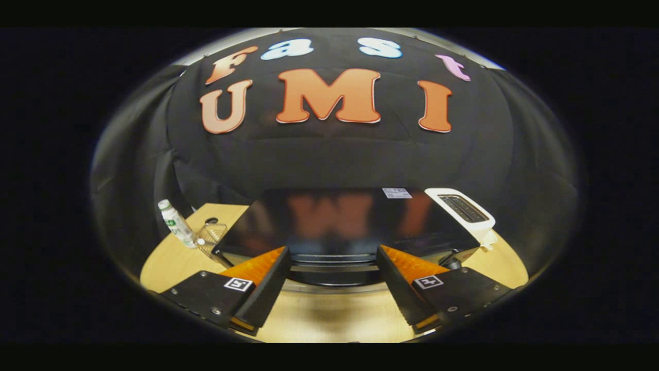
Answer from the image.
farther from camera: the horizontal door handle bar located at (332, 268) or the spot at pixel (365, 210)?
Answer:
The spot at pixel (365, 210) lies farther out.
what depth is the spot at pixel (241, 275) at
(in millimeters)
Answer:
87 millimeters from the camera.
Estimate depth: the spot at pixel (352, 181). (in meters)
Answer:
I'd say 0.65 meters.
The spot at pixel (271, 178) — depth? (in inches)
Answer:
Close to 26 inches.
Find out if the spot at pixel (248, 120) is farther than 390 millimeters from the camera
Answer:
yes
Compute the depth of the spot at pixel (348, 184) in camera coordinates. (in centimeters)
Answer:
Somewhere near 66 centimeters.
